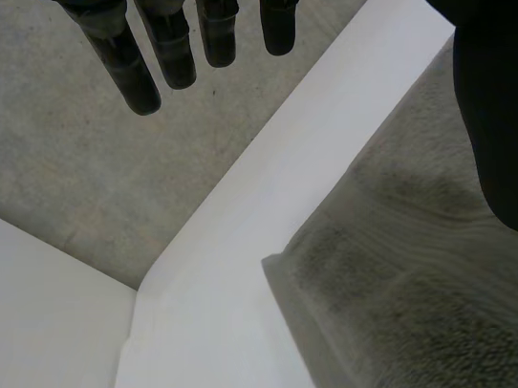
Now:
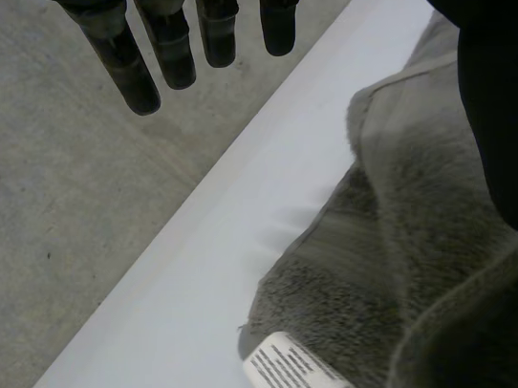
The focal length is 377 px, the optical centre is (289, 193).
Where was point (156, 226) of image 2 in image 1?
[299, 74]
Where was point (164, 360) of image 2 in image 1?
[353, 142]
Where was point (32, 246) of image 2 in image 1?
[202, 82]
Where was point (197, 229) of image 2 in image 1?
[353, 62]
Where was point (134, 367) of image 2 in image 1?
[318, 156]
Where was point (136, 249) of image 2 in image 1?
[282, 94]
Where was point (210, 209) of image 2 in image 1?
[365, 45]
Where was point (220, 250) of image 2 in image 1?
[391, 65]
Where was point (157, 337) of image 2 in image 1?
[336, 134]
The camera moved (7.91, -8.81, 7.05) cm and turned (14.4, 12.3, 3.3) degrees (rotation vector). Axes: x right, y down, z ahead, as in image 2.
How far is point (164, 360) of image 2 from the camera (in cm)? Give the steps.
Same point in image 1: (353, 142)
Lens distortion: small
With the camera's turn undone = (353, 142) rotated by (-14.4, -12.3, -3.3) degrees = (271, 236)
Parallax in y = 236 - 360 = -124 px
Pixels from centre = 236 - 193 = 43 px
Depth = (focal length * move down - pixels from centre * move ahead) / parallax = (377 * (-8.81) - 43 * 7.05) / (-124) = (-3321.37 - 303.15) / (-124) = -3624.52 / (-124) = 29.2 cm
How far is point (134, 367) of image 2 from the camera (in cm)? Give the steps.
Same point in image 1: (318, 156)
Lens distortion: small
With the camera's turn undone = (318, 156) rotated by (-14.4, -12.3, -3.3) degrees = (237, 252)
Parallax in y = 252 - 367 = -115 px
Pixels from centre = 252 - 193 = 59 px
Depth = (focal length * move down - pixels from centre * move ahead) / parallax = (377 * (-8.81) - 59 * 7.05) / (-115) = (-3321.37 - 415.95) / (-115) = -3737.32 / (-115) = 32.5 cm
